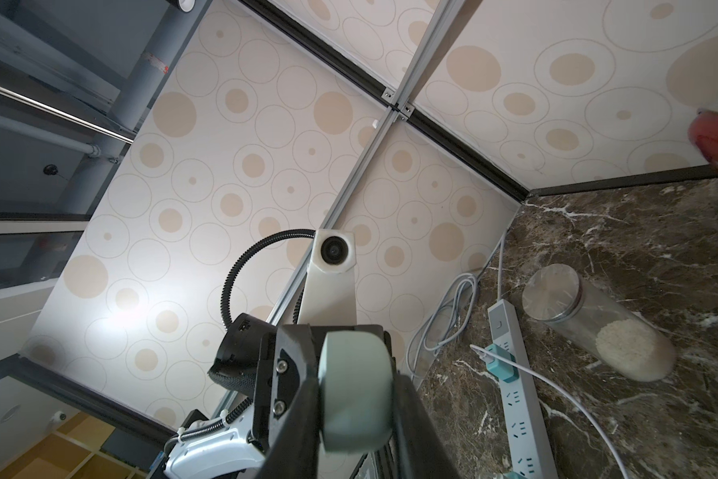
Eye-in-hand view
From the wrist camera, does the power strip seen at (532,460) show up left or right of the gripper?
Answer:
Easy: right.
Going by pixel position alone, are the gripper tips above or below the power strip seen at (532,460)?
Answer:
In the picture, the gripper tips are above the power strip seen at (532,460).
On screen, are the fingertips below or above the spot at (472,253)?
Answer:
In the frame, the fingertips are below the spot at (472,253).
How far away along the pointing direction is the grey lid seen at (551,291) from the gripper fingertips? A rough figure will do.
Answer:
Something like 19 centimeters.
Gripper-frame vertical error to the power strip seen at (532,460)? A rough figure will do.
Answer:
The gripper should go 32 centimeters down.
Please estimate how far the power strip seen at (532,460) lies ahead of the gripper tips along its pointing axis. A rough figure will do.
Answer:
Approx. 13 centimeters.
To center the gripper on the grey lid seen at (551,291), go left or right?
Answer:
Right, judging by the image.
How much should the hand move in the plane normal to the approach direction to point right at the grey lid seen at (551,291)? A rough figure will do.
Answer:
Shift 22 centimeters right and 10 centimeters down.
